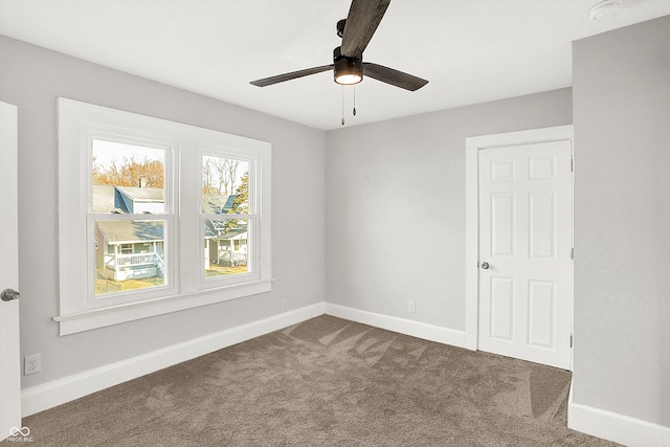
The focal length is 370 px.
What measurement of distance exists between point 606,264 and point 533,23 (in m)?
1.51

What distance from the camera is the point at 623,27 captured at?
7.20 feet

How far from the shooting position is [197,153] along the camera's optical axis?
11.2 feet

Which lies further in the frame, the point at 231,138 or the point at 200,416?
the point at 231,138

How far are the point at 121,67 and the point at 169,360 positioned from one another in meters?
2.45

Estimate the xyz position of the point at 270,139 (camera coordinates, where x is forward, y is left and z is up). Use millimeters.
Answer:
(4160, 731, 952)

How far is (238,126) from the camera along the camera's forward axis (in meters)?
3.81

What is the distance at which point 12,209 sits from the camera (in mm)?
2227

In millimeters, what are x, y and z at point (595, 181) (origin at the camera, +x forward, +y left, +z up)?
(2275, -1617, 260)

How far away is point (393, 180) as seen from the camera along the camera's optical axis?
14.1 ft

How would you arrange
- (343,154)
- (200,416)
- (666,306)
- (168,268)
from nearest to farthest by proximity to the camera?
(666,306) < (200,416) < (168,268) < (343,154)

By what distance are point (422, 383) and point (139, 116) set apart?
3.17 meters

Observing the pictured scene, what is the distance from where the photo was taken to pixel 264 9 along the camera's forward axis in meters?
2.02

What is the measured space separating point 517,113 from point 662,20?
4.51 ft

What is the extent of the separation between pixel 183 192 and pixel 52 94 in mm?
1153

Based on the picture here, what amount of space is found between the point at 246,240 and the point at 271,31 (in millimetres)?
2304

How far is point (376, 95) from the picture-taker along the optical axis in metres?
3.46

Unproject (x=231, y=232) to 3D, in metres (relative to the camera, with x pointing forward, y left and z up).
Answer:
(3.88, 1.09, -0.10)

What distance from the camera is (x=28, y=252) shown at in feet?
8.05

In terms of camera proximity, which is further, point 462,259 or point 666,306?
point 462,259

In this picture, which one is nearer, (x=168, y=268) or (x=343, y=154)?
(x=168, y=268)

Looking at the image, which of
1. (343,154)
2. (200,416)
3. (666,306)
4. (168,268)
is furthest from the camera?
(343,154)

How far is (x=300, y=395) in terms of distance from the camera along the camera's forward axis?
276 centimetres
